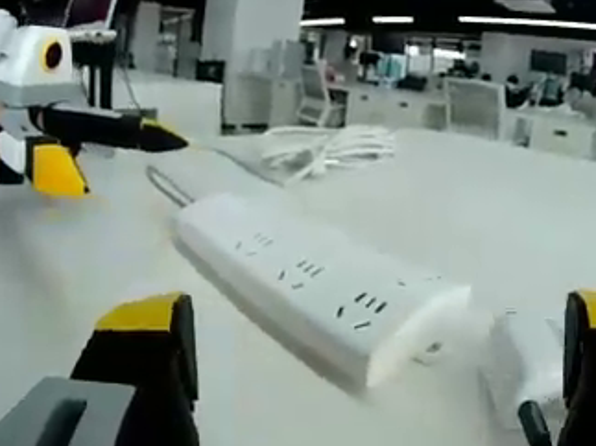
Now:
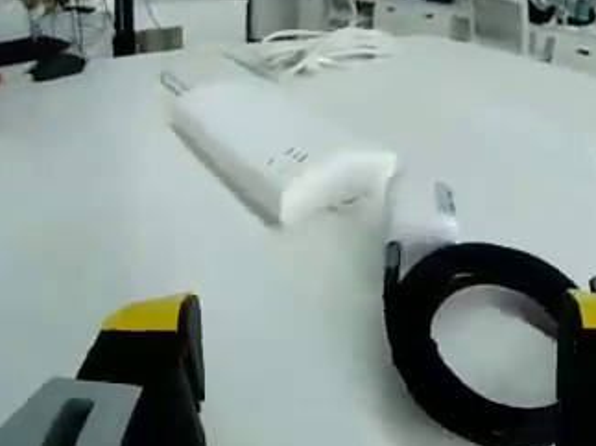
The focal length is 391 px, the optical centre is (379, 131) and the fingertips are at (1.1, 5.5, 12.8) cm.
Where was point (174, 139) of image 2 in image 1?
[181, 261]
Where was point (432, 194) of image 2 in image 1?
[553, 337]
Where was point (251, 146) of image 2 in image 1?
[304, 287]
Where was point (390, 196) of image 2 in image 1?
[506, 351]
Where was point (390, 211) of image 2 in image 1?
[516, 365]
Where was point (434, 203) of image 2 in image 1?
[559, 353]
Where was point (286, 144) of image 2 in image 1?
[355, 289]
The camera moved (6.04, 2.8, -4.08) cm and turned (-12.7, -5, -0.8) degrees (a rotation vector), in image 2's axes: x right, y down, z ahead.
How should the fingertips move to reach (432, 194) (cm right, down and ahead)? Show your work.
Same point in image 1: (553, 337)
Lens distortion: too large to triangulate
Depth: about 18.8 cm
Right of the camera = (x - centre x) * depth / focal length = (432 - 379) * 18.8 / 391 = 2.5 cm
Down from the camera = (y - centre y) * depth / focal length = (194 - 131) * 18.8 / 391 = 3.0 cm
From the fingertips = (right, down, depth) - fingertips = (2.5, 3.0, 18.8) - (1.1, 5.5, 12.8) = (1.4, -2.5, 6.0) cm
Is that point where the fingertips would close? no
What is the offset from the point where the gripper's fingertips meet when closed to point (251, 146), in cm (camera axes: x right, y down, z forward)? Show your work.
Same point in image 1: (304, 287)
Lens distortion: large, but it has little effect on this depth
With the camera's turn undone = (304, 287) rotated by (12.7, 5, 0.8) degrees = (341, 191)
Parallax in x = 341 - 251 = 90 px
Pixels from centre = 341 - 379 = -38 px
Depth = (focal length * move right - pixels from centre * move ahead) / parallax = (391 * 6.04 - (-38) * (-4.08)) / 90 = (2361.64 - 155.04) / 90 = 2206.6 / 90 = 24.5 cm
Right of the camera: about -8.3 cm
Down from the camera: about 1.0 cm
From the fingertips = (right, down, depth) - fingertips = (-8.3, 1.0, 24.5) - (1.1, 5.5, 12.8) = (-9.4, -4.5, 11.7) cm
Is that point where the fingertips would close? no
